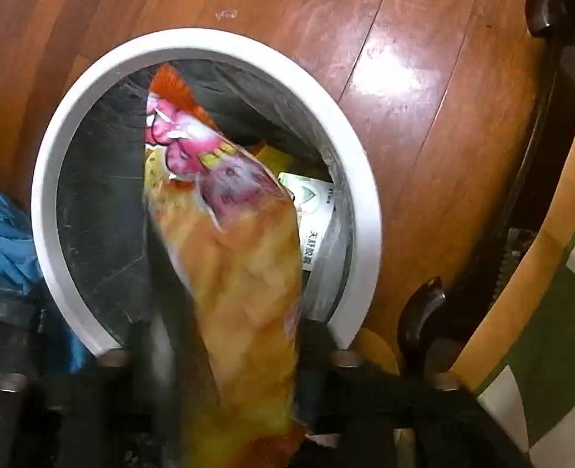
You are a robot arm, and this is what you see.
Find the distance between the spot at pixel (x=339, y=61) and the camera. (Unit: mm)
399 millimetres.

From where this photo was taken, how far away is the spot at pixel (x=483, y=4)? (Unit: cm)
33.2 centimetres.

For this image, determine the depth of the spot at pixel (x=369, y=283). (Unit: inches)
6.6 inches.

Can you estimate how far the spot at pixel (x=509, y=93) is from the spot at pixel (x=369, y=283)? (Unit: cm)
37.5 centimetres.

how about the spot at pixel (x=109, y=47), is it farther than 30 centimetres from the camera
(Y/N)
Y.

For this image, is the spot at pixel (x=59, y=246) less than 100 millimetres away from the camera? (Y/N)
N.

